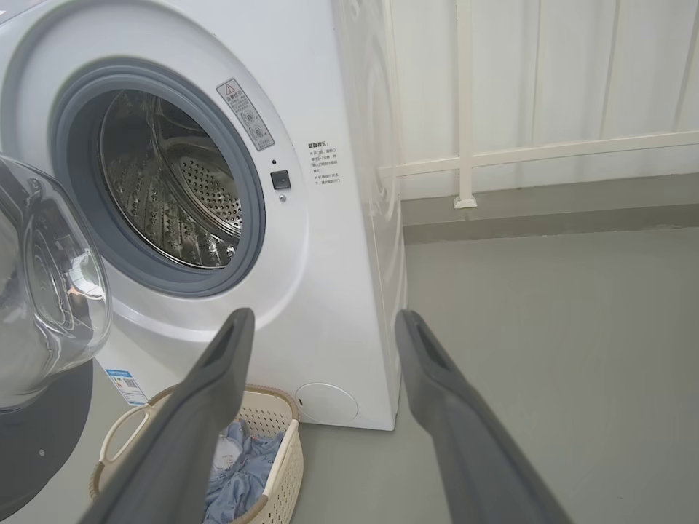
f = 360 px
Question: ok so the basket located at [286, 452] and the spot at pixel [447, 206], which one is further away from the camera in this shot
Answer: the spot at pixel [447, 206]

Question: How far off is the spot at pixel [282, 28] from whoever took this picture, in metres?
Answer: about 0.322 metres

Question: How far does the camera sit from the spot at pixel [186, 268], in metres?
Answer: about 0.564 metres

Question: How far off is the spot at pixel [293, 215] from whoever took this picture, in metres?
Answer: about 0.436 metres

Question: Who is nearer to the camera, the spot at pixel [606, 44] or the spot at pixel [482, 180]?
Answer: the spot at pixel [606, 44]

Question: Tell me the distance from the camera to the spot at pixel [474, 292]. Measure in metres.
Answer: about 0.925 metres

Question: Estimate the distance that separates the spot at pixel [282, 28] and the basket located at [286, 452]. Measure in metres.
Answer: about 0.474 metres

